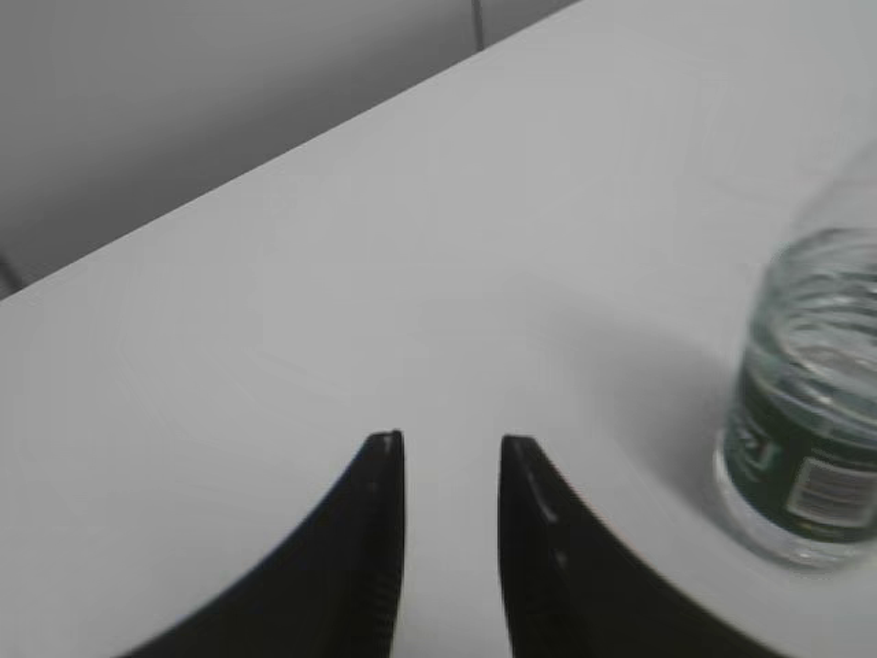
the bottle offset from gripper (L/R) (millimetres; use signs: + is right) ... +88
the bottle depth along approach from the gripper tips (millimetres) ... 46
